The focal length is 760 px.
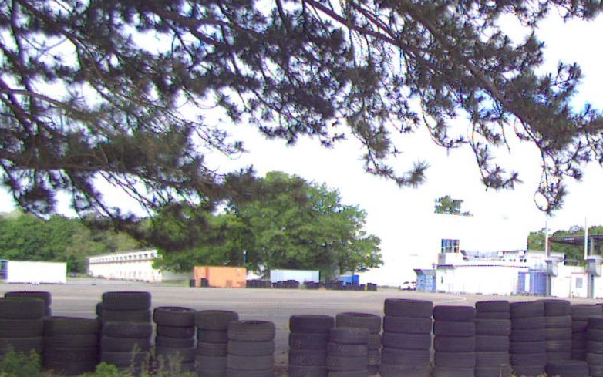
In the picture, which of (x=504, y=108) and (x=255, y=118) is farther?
(x=255, y=118)

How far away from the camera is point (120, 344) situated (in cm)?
1033

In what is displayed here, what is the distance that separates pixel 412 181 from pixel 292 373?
4.83 meters

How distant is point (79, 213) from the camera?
11922mm

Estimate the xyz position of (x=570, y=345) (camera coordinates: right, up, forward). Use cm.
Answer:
(447, -249, 1197)

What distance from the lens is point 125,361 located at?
839cm

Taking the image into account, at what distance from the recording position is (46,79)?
328 inches

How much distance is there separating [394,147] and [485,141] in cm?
107

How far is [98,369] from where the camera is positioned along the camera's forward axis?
379 inches

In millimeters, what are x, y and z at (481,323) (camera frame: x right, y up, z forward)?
(2722, -1955, 11190)

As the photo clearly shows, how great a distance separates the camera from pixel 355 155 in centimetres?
713

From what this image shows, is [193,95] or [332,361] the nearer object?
[193,95]

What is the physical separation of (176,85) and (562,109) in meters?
3.90

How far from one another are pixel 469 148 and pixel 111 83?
355 cm

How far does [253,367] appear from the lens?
33.4 ft

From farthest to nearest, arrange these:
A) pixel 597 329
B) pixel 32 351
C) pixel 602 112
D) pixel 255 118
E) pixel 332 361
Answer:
pixel 255 118, pixel 597 329, pixel 332 361, pixel 32 351, pixel 602 112

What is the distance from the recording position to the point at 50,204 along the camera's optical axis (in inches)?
489

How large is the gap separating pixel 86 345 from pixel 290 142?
4392mm

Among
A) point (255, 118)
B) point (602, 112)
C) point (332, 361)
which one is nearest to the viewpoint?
point (602, 112)

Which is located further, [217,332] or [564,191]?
[217,332]

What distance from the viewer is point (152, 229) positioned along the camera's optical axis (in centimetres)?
1210

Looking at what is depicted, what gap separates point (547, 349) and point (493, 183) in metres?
5.35

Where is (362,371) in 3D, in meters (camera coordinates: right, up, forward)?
(0.83, -2.44, 10.39)
